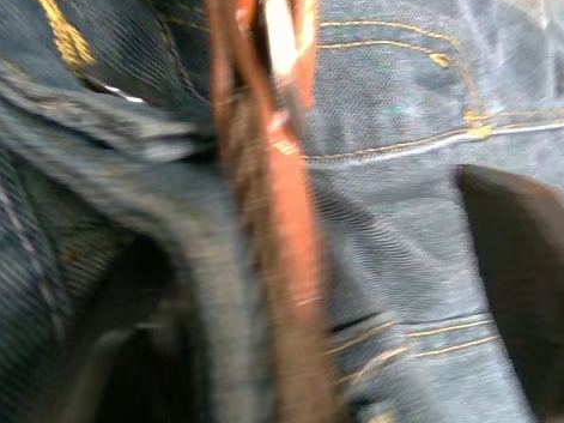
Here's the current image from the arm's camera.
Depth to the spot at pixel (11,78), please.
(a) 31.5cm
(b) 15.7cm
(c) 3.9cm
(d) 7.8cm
(d) 7.8cm
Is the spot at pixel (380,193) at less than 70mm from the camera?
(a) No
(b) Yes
(a) No
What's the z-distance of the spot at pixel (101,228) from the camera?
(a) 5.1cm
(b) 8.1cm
(b) 8.1cm
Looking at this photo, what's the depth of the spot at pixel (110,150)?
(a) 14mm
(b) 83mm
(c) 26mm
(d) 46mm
(b) 83mm
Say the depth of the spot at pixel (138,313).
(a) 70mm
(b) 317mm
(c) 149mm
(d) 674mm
(a) 70mm
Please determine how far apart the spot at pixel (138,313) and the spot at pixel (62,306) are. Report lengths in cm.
2.0cm
